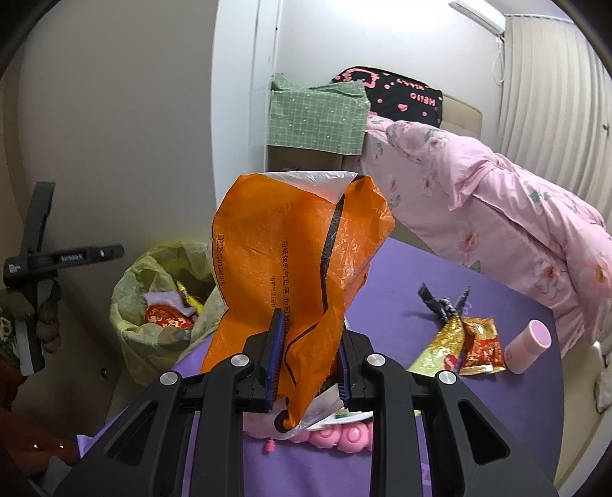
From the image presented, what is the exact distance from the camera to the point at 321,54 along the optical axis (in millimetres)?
1465

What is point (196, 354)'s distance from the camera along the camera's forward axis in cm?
24.0

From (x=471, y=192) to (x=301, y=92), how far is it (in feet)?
4.491

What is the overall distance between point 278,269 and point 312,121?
5.581 feet

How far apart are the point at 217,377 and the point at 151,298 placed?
0.362 meters

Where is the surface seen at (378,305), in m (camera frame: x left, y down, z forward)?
(-0.102, 0.067, 0.316)

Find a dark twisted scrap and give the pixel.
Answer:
(444,302)

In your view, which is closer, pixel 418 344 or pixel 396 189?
pixel 418 344

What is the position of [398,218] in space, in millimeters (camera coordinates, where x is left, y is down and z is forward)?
(-454, -192, 1083)

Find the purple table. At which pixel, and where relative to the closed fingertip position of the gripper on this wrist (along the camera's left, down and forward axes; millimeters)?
(402,275), offset (-158, -7, 238)

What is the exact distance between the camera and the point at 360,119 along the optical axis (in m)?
1.445

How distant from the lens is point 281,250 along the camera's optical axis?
108 mm

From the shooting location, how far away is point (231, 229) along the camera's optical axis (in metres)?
0.118

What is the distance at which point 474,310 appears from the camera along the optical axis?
1.001 ft

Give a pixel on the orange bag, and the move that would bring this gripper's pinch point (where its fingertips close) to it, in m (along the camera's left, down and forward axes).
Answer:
(291,268), offset (0.007, -0.032, -0.025)

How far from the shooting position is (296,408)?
3.24 inches

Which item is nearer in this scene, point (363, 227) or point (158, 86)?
point (363, 227)

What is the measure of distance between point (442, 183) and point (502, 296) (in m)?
0.429

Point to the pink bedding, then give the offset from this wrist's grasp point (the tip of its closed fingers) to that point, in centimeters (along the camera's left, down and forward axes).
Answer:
(497, 199), offset (-54.0, -20.1, 36.0)

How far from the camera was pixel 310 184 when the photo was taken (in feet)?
0.356

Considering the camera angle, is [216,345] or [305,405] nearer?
[305,405]

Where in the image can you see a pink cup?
[530, 346]
